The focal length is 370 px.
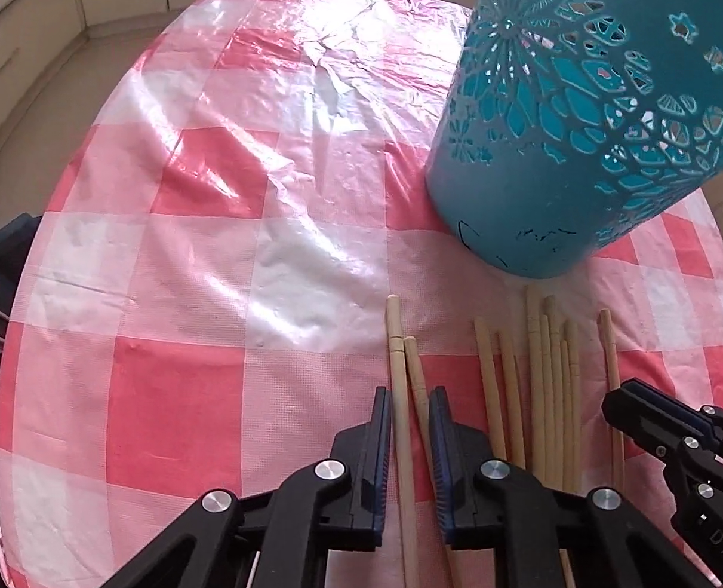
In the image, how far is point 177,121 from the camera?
166mm

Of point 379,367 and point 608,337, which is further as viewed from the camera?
point 608,337

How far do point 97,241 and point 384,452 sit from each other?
0.149 meters

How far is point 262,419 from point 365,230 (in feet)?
0.288

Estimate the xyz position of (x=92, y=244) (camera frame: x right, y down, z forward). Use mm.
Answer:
(-123, -23, 133)

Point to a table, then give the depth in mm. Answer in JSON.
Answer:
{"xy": [180, 288], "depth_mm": 134}

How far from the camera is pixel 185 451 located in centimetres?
11.0

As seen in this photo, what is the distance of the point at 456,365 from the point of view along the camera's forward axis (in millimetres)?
140

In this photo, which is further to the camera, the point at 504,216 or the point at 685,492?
the point at 504,216

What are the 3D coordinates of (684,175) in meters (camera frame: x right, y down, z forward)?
(0.098, -0.038, 0.076)

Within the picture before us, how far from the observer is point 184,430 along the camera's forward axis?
0.372 ft

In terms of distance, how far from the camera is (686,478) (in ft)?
0.256

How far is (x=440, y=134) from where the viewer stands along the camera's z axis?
147 millimetres

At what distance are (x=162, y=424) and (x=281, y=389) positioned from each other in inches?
1.86

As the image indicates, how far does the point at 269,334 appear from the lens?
0.133 metres

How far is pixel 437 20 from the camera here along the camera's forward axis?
256 mm

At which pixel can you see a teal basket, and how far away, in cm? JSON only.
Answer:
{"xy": [604, 115], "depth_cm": 7.5}

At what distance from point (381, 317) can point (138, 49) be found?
280 mm

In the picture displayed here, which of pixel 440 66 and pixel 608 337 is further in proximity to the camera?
pixel 440 66
